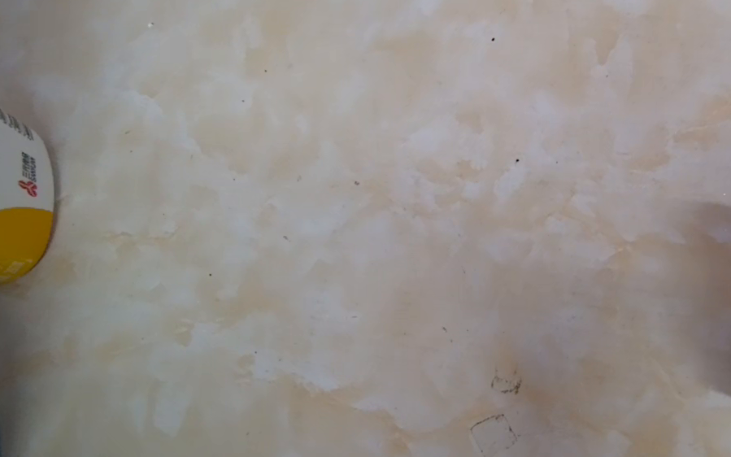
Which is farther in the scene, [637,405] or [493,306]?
[493,306]

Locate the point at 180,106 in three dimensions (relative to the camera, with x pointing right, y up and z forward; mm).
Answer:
(-69, 44, 259)

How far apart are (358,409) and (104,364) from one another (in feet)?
0.332

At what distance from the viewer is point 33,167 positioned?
262 millimetres

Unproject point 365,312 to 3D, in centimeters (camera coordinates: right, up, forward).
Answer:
(0.1, -2.8, 19.5)

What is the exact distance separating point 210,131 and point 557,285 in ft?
0.496

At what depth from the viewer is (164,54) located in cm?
27.2

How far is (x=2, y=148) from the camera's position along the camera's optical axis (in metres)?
0.251

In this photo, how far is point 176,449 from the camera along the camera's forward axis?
208 mm

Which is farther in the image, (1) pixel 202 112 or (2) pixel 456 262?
(1) pixel 202 112

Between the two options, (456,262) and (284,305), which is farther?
(284,305)

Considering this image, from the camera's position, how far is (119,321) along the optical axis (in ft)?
0.774

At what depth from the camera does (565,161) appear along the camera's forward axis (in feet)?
0.597

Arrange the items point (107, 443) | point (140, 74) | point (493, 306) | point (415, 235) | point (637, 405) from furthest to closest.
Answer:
point (140, 74)
point (107, 443)
point (415, 235)
point (493, 306)
point (637, 405)

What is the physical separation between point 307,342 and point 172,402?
0.173 ft

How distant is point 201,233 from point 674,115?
0.178 meters

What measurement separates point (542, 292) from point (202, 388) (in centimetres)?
12.4

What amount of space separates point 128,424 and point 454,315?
0.123 metres

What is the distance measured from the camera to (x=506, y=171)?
0.190 metres

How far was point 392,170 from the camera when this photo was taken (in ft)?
0.686

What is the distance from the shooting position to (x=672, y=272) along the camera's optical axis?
0.154 m

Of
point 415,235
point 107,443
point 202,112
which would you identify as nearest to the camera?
point 415,235

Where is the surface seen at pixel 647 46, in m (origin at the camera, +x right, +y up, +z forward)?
(0.100, 0.062, 0.183)
